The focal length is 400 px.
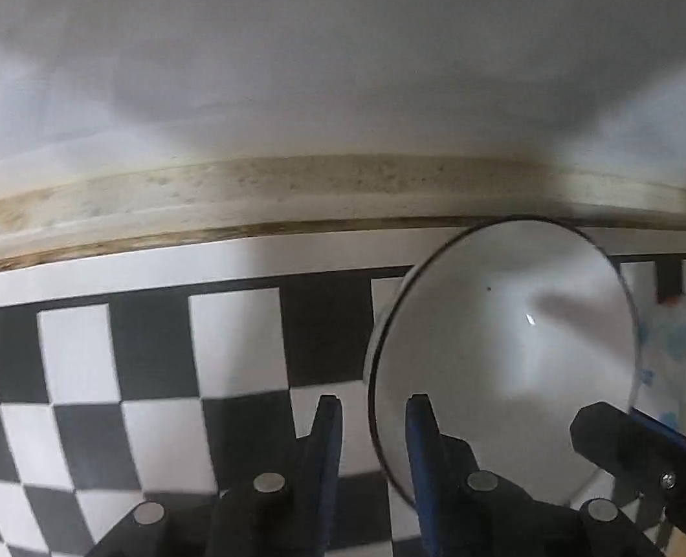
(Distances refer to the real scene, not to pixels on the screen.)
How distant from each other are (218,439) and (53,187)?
5.61 inches

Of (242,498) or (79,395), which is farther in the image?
(79,395)

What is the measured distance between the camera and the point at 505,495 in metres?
0.068

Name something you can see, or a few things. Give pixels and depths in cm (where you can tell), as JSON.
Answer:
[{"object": "black-and-white checked cloth", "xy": [121, 380], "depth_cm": 15.4}, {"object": "stained cream ledge", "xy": [301, 199]}, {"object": "white bowl", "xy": [503, 353], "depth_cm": 16.1}, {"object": "white wall", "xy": [367, 24]}]

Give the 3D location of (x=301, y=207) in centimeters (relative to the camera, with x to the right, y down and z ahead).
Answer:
(-1.8, -3.1, 17.0)

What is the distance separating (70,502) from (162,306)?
120mm

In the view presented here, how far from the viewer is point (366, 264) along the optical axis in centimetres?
17.7

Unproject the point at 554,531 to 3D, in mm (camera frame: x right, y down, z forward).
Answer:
(41, 50, 58)

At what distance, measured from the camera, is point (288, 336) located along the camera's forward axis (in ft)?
0.556

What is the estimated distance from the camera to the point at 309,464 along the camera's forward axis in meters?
0.085

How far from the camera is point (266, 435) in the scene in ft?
0.543

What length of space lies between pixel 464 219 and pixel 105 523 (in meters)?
0.243

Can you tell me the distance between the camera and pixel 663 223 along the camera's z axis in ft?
0.713

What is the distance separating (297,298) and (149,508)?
0.114m

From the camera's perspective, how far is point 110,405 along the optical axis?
15.2 cm

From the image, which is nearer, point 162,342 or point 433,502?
point 433,502

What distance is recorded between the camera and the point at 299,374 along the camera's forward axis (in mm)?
170

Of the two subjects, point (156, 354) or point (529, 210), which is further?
point (529, 210)
